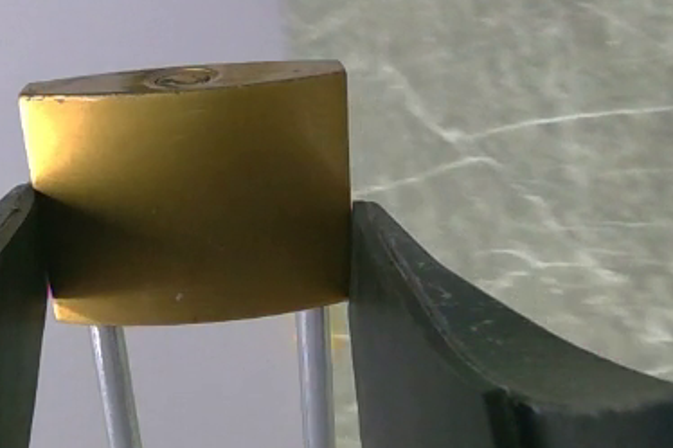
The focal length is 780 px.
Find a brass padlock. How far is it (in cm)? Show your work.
Location: (189, 159)
Edge pixels: (40, 205), (348, 183)
Apparent size = sqrt((348 - 40)^2 + (205 - 183)^2) = 309 px
Physical size ≈ 5.5 cm
Depth = focal length * physical size / apparent size = 780 * 5.5 / 309 = 13.9 cm
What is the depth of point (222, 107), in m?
0.129
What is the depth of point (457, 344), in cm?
8.1
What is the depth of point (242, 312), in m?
0.137
